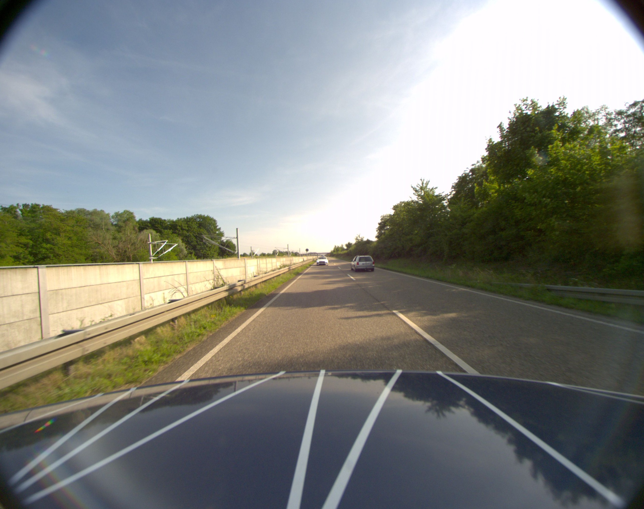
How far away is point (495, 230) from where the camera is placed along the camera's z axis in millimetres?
14050

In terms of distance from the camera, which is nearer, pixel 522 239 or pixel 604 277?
pixel 604 277

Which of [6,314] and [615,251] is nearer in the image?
[615,251]

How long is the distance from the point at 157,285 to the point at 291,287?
1056 centimetres

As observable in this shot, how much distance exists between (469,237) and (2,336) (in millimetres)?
23226

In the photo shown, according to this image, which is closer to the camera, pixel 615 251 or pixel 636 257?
pixel 636 257

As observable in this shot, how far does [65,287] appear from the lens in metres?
10.2

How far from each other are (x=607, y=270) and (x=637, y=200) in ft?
7.74

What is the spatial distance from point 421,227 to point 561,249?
563 inches

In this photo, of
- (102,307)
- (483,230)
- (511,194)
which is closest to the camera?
(102,307)

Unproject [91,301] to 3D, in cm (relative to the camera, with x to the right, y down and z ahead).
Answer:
(-1156, 222, 1125)

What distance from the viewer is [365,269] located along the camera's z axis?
17370 millimetres

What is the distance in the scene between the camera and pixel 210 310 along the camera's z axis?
654 centimetres

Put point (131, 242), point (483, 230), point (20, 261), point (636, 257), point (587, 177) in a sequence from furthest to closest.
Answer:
point (131, 242) → point (20, 261) → point (483, 230) → point (587, 177) → point (636, 257)

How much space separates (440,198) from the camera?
22.6m

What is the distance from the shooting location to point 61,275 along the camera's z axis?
33.2 feet

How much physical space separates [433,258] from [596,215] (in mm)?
14420

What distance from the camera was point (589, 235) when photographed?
8.50 m

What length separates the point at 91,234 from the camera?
60.2 m

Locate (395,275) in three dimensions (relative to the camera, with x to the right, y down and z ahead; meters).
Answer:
(5.31, 1.34, 16.64)

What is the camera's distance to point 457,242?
17.5 meters

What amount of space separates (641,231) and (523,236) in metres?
4.20

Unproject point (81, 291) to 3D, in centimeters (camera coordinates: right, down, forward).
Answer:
(-1160, 165, 1084)
